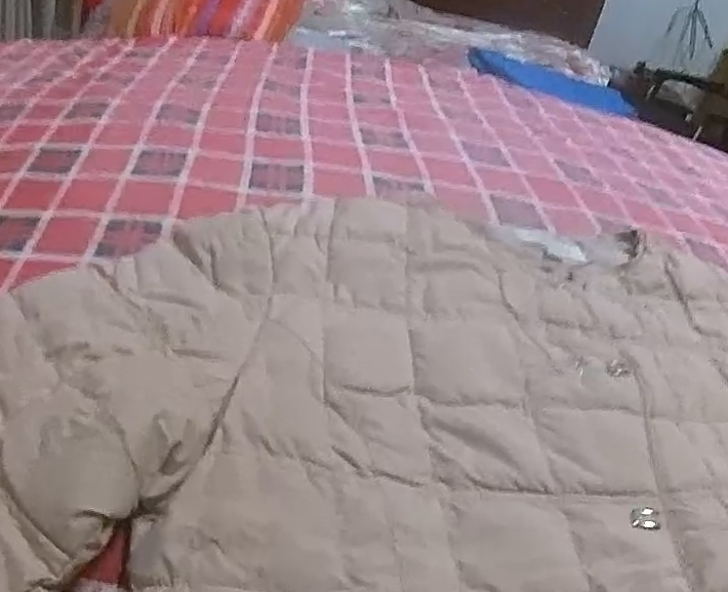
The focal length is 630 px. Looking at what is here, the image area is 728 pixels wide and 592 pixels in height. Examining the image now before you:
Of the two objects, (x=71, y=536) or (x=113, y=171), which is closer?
(x=71, y=536)

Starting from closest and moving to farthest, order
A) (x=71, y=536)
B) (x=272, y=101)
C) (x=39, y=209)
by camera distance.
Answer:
(x=71, y=536), (x=39, y=209), (x=272, y=101)

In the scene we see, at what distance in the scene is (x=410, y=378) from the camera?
0.31 meters

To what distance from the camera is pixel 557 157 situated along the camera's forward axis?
24.74 inches

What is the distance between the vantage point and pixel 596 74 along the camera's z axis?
8.683ft

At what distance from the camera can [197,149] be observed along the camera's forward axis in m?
0.51

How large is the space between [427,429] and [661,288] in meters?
0.24

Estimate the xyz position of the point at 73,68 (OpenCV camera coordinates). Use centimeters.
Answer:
(-34.8, -27.8, 65.3)

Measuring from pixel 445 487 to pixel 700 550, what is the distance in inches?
4.98

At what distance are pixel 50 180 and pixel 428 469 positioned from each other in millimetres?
372

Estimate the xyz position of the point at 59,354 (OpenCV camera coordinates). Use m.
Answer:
(-0.144, 0.020, 0.273)

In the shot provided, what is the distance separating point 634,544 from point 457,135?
0.47 m

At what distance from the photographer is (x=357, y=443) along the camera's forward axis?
0.879 ft

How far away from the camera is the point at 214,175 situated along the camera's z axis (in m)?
0.47

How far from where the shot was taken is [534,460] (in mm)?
276

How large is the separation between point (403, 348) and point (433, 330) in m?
0.03

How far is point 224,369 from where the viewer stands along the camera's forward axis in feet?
0.94

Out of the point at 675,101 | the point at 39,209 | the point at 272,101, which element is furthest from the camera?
the point at 675,101

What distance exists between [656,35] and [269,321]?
3.26m

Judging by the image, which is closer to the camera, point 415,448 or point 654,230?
point 415,448

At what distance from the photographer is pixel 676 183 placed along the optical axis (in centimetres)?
66.5

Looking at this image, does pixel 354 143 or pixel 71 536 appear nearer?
pixel 71 536

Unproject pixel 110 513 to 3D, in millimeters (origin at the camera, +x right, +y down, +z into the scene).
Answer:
(-92, 69, 199)
